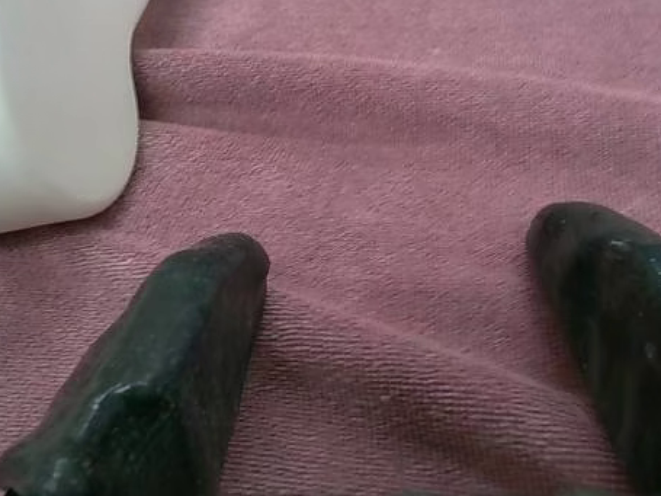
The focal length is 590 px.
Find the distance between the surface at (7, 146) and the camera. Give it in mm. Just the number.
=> 103
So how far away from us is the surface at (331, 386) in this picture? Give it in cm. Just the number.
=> 9.2
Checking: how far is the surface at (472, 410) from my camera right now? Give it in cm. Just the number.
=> 8.4
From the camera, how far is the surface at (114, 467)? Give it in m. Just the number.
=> 0.058
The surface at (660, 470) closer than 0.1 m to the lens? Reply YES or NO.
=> YES.
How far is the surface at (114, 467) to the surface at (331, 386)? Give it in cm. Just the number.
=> 4.0
